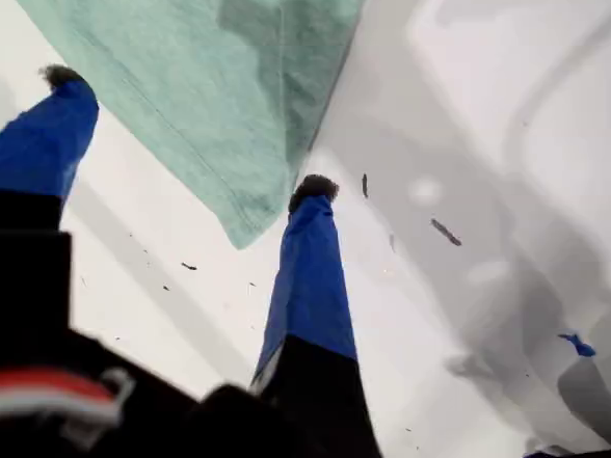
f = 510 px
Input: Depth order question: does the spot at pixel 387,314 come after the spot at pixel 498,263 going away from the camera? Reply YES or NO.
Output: YES
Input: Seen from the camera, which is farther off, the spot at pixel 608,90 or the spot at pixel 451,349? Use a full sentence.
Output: Measured from the camera, the farther of the spot at pixel 608,90 and the spot at pixel 451,349 is the spot at pixel 451,349.
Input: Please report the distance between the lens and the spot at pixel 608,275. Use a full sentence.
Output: The photo places the spot at pixel 608,275 at a depth of 20.9cm.
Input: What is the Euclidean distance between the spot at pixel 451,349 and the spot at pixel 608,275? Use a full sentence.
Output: A straight line from the spot at pixel 451,349 to the spot at pixel 608,275 would be 8.1cm long.
